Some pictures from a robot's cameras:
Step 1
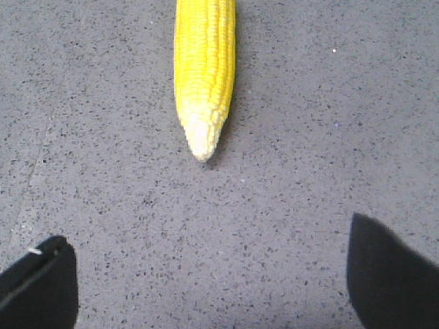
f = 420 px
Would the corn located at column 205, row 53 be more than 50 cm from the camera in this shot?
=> no
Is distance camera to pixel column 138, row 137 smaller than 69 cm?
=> yes
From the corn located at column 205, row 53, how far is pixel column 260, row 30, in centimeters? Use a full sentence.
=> From the corn located at column 205, row 53 to pixel column 260, row 30 it is 10.0 cm.
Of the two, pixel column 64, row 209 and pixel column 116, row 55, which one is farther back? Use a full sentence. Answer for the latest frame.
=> Measured from the camera, the farther of pixel column 64, row 209 and pixel column 116, row 55 is pixel column 116, row 55.
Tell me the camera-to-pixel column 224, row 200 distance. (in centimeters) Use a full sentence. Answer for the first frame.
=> From where the picture was taken, pixel column 224, row 200 is about 28.9 cm away.
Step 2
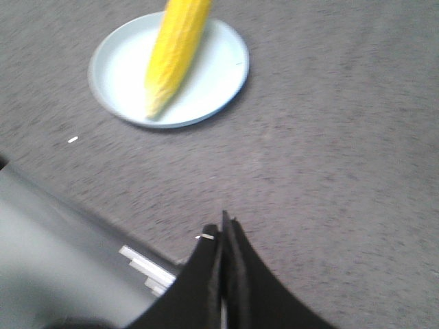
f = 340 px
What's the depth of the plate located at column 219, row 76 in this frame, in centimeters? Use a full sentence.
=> The camera sees the plate located at column 219, row 76 at a depth of 41.5 cm.
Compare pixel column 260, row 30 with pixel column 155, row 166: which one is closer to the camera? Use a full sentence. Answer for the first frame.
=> For pixel column 260, row 30 versus pixel column 155, row 166, closer to the camera is pixel column 155, row 166.
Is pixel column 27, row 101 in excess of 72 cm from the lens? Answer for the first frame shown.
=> no
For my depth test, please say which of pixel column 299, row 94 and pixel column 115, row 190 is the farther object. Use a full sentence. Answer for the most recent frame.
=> Measured from the camera, the farther of pixel column 299, row 94 and pixel column 115, row 190 is pixel column 299, row 94.
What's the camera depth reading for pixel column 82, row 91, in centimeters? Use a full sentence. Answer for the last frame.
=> Pixel column 82, row 91 has a depth from the camera of 40.5 cm.
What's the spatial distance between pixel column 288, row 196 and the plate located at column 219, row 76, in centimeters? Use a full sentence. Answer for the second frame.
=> The segment joining pixel column 288, row 196 and the plate located at column 219, row 76 has a length of 17.2 cm.
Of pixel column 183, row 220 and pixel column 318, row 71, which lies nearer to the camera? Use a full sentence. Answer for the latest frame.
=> Measured from the camera, the closer of pixel column 183, row 220 and pixel column 318, row 71 is pixel column 183, row 220.
